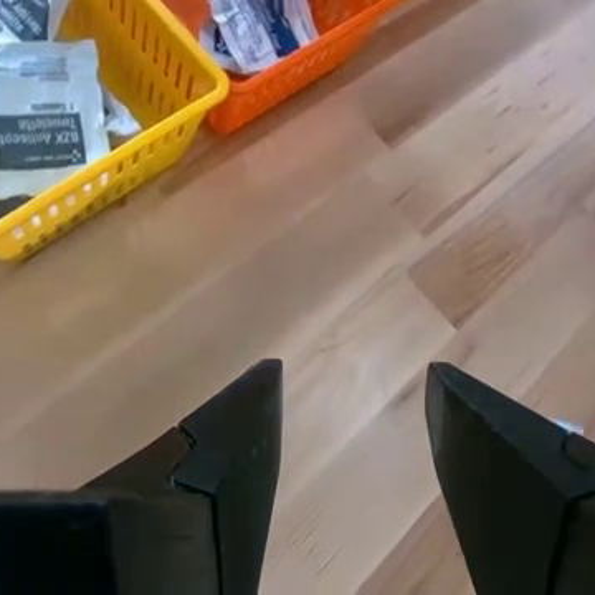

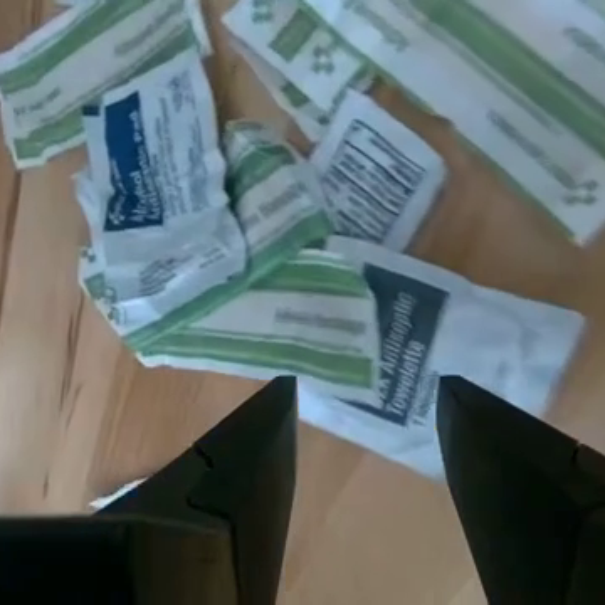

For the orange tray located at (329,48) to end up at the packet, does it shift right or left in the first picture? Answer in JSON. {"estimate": "left"}
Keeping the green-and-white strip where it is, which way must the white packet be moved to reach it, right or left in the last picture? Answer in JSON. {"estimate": "right"}
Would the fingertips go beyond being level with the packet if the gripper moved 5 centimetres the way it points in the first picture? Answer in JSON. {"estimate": false}
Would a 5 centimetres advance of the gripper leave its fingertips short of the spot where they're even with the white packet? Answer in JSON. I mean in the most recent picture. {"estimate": false}
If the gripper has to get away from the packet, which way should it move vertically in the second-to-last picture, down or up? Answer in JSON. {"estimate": "down"}
